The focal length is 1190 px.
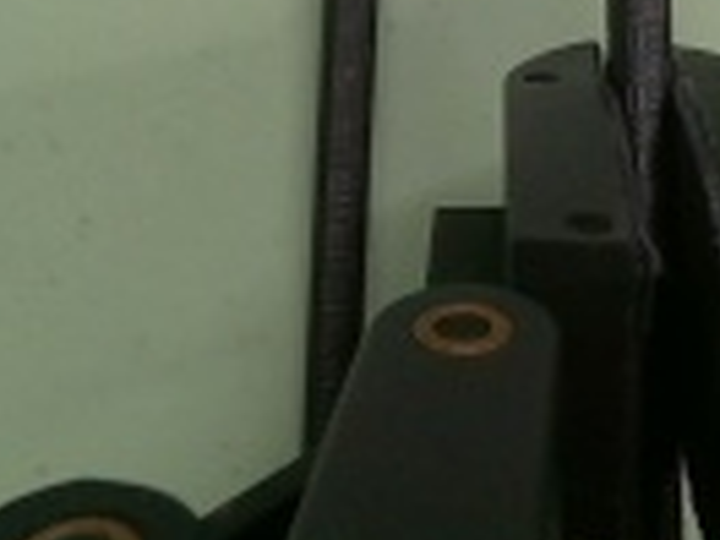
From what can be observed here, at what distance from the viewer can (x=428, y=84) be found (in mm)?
114

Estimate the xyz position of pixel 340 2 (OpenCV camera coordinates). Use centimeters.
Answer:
(-0.2, -2.6, 11.2)

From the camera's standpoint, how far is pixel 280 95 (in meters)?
0.111

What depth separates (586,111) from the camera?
0.091 m

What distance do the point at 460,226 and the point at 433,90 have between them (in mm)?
27

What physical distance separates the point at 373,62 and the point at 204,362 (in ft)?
0.104

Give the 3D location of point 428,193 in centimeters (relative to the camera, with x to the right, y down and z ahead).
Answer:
(0.7, -0.7, 10.9)

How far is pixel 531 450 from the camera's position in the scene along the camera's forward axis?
2.51 inches

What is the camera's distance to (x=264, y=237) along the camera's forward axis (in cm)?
11.0

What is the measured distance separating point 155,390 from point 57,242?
0.015m

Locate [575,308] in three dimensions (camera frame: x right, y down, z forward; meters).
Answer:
(0.014, 0.002, 0.077)

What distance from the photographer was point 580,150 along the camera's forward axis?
8.6 cm

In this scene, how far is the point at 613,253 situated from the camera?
7.6cm

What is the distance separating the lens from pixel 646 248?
3.30 inches

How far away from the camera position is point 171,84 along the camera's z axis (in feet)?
0.356

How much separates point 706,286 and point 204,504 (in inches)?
1.92

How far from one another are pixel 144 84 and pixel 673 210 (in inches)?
1.92

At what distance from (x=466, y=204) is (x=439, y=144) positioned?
1.2 centimetres
